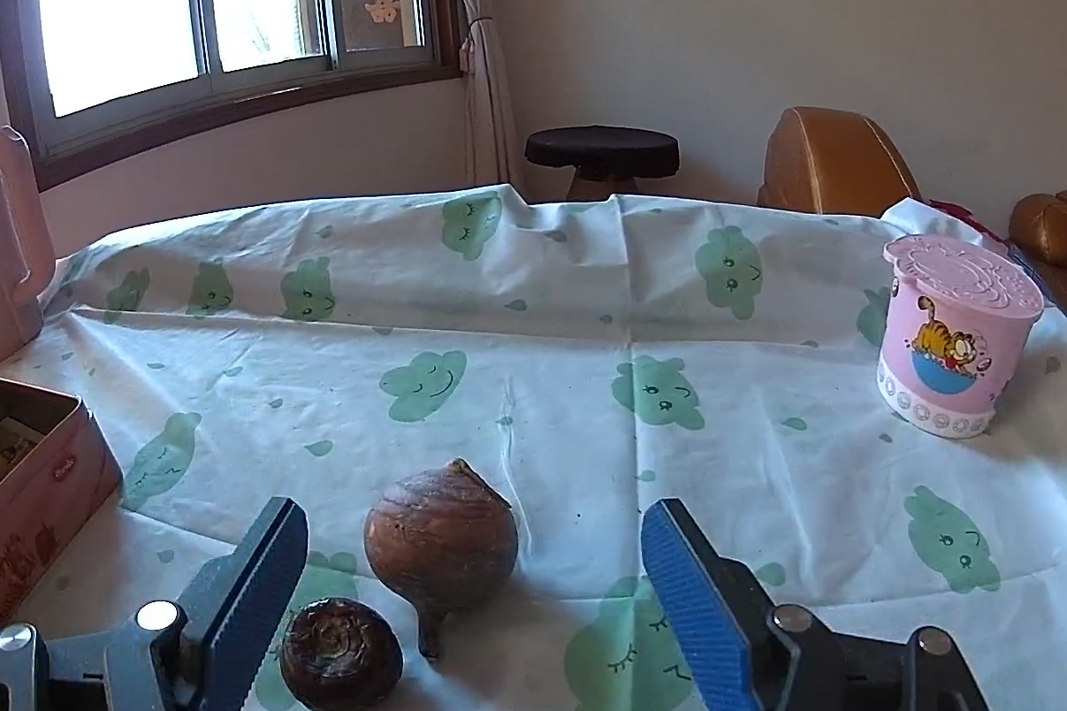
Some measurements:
[request] To get rid of the lid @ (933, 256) with a single half-width crop, which side should I cut away, right or left? Format: JSON
[reply] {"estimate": "right"}
[request] Cropping slivers off the image's upper edge, which object is lost sooner, the brown fruit @ (443, 539) or the lid? Format: JSON
[reply] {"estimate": "the lid"}
[request] Which of the lid or the brown fruit @ (443, 539) survives longer if the picture is cropped downward from its top? Format: JSON
[reply] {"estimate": "the brown fruit"}
[request] Which direction, right or left, would a camera pan that heads toward the lid? Format: JSON
[reply] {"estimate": "right"}
